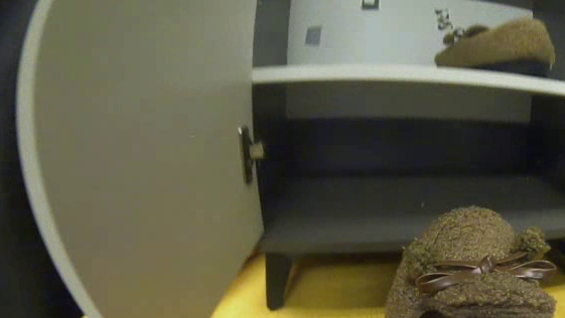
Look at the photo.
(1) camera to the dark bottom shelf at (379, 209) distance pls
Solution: 39.3 centimeters
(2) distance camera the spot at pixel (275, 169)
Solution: 45.7 centimeters
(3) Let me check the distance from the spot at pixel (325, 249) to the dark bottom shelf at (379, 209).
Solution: 11.0 centimeters
